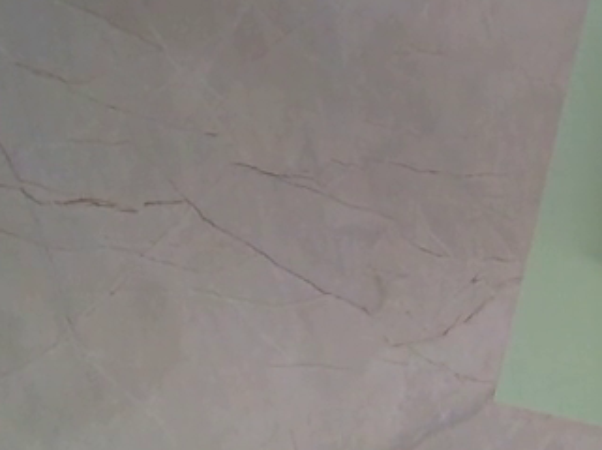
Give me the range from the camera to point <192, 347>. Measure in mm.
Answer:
181 mm
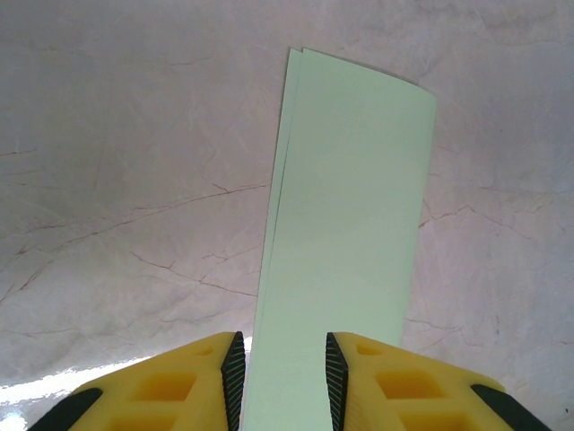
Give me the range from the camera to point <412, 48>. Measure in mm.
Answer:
196 mm
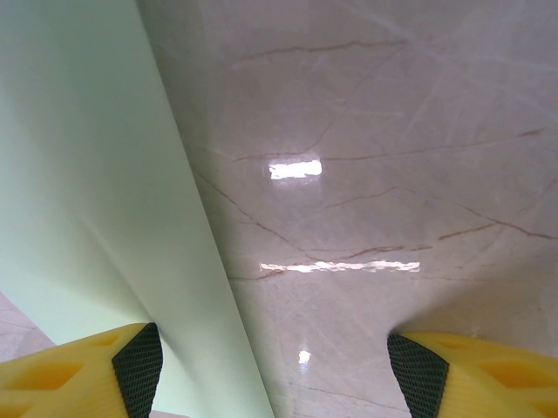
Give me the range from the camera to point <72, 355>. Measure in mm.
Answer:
71 mm
